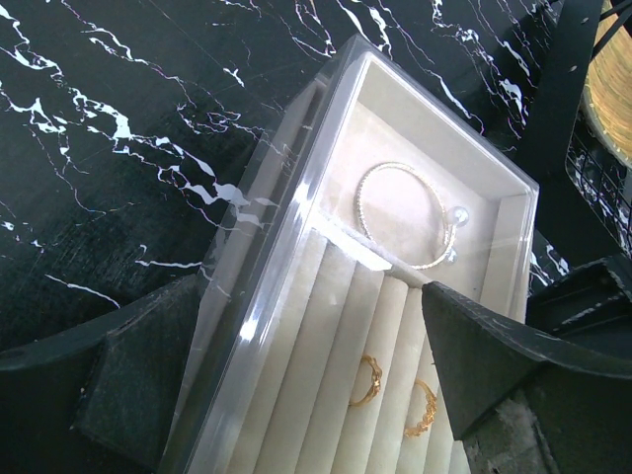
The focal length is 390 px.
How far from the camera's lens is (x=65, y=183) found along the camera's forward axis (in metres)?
0.190

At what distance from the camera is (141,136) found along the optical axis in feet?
0.699

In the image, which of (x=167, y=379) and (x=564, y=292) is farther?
(x=564, y=292)

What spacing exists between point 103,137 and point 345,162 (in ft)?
0.425

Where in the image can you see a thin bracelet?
(460, 216)

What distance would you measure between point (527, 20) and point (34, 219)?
567mm

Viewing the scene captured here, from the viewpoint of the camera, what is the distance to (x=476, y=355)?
4.01 inches

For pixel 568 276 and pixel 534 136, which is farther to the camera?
pixel 534 136

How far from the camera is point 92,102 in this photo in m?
0.203

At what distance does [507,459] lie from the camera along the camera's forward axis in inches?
3.38

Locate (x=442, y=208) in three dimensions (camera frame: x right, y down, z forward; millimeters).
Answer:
(70, -18, 214)

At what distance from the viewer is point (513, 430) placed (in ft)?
0.273

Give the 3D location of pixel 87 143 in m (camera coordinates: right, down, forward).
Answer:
(-0.120, -0.050, 0.198)

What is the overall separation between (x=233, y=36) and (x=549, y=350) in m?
0.259

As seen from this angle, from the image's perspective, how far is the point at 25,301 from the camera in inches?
6.82

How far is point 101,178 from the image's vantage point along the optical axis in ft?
0.651

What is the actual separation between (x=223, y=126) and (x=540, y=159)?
0.263 meters

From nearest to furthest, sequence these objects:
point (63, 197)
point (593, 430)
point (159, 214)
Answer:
point (593, 430), point (63, 197), point (159, 214)
